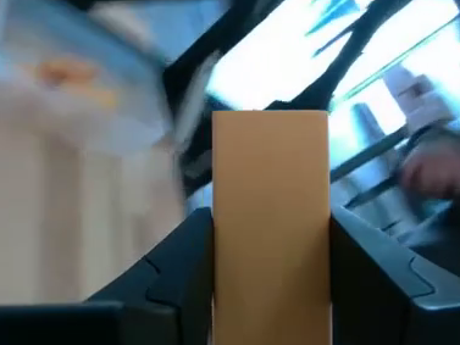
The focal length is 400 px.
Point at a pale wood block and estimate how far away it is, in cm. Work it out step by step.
Location: (270, 144)
Endpoints: (215, 233), (328, 232)
Apparent size = sqrt((328 - 215)**2 + (233 - 232)**2) = 113 px
True size ~ 2.7 cm
Distance from the camera = focal length * true size / apparent size = 400 * 2.7 / 113 = 9.6 cm
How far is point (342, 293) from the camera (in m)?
0.086
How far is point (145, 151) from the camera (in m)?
0.504
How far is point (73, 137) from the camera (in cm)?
41.3
